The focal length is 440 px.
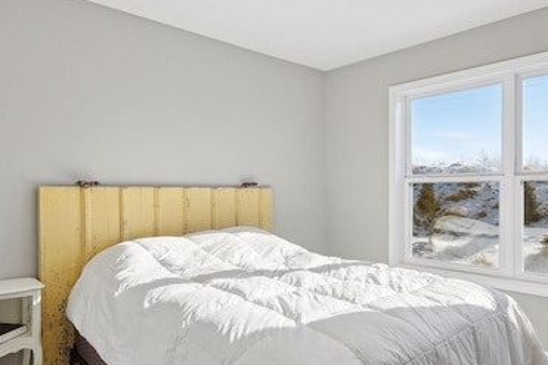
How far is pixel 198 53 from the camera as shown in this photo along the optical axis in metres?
3.54

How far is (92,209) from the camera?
284 centimetres

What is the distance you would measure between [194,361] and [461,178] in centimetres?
279

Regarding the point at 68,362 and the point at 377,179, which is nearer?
the point at 68,362

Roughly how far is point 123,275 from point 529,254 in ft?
9.16

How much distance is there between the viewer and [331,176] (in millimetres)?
4464

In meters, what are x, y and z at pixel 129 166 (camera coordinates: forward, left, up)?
(3.12, 1.01, 0.11)

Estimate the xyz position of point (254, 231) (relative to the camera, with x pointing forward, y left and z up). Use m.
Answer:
(3.29, 0.14, -0.37)

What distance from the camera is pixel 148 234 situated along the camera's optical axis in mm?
3112

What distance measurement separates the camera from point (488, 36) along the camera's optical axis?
3.30 metres

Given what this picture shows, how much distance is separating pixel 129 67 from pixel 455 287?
253cm

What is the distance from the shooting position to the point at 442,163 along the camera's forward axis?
147 inches

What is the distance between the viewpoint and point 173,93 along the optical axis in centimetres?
338

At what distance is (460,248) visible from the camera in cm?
356

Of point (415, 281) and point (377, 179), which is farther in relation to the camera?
point (377, 179)

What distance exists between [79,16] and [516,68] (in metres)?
3.01

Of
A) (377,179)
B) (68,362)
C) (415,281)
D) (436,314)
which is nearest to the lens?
(436,314)

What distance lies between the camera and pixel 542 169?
3107 mm

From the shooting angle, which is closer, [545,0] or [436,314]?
[436,314]

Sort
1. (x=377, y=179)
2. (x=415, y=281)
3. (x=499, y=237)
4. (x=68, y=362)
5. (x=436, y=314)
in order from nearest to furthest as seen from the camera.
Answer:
(x=436, y=314) < (x=415, y=281) < (x=68, y=362) < (x=499, y=237) < (x=377, y=179)

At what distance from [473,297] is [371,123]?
7.83 ft

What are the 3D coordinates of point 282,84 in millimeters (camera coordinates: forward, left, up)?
(4169, -88, 906)

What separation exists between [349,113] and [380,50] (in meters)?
0.65
